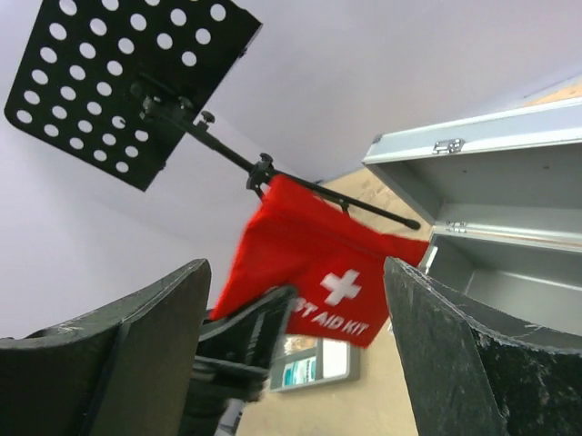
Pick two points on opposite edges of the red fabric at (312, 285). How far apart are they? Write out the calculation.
True size ≈ 11.9 cm
Endpoints: (290, 334), (346, 215)
Size in pixels = √((346 − 290)² + (334 − 215)²) = 132 px
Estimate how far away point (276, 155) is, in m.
1.10
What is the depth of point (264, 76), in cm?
83.9
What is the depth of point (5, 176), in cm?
70.5
